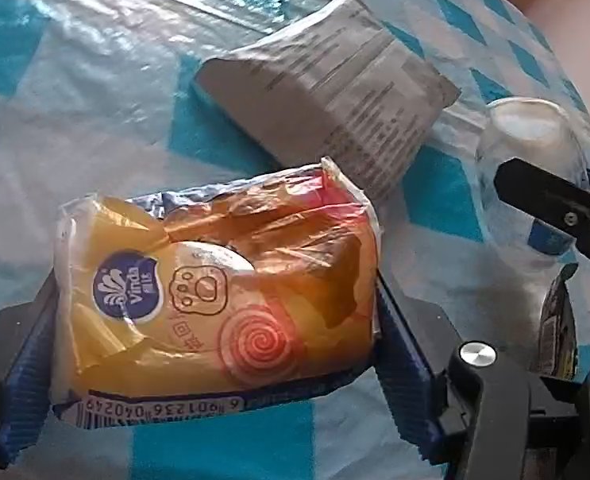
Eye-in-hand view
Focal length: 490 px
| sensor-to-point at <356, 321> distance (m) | 0.099 |
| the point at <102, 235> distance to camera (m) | 0.095 |
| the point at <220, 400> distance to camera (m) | 0.091 |
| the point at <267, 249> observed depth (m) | 0.102 |
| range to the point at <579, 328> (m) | 0.266 |
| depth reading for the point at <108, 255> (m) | 0.093 |
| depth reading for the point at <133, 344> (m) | 0.086 |
